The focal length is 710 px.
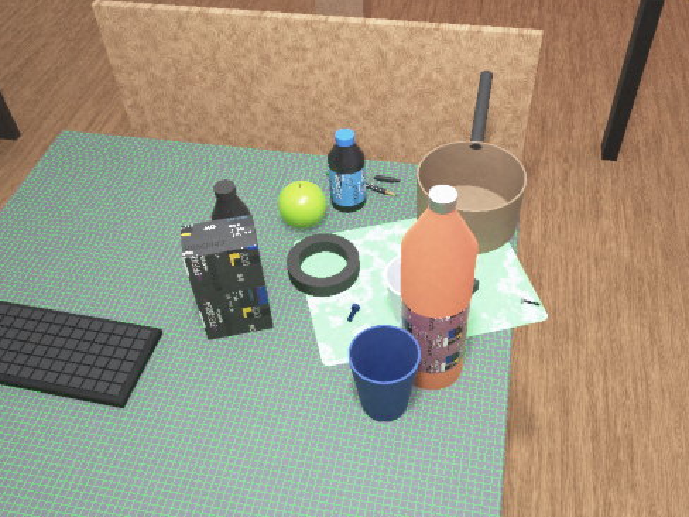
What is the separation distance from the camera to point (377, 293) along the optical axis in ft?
3.52

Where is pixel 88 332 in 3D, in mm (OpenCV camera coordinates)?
(-368, 107, 1027)

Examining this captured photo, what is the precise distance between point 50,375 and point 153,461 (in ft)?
0.67

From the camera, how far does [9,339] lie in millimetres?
1025

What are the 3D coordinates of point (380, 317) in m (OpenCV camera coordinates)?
(0.053, 0.086, 1.042)

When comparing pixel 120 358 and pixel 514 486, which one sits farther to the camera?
pixel 514 486

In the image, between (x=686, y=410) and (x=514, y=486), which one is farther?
(x=686, y=410)

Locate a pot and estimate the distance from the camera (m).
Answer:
(477, 180), 1.213 m

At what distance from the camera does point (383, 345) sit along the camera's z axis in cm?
91.4

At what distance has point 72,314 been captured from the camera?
41.58 inches

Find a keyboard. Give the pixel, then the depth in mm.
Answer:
(47,352), 1006 mm

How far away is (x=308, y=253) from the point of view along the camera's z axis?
112.7cm

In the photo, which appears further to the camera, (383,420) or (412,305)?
(383,420)

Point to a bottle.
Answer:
(346,173)

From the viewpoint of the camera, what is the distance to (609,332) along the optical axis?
1929 mm

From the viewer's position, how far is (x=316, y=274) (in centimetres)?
110.6

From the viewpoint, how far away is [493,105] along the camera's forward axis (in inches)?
56.89

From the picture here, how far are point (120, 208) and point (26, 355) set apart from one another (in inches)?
12.82

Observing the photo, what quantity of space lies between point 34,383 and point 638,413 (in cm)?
141.4

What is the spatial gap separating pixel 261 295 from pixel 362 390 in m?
0.21
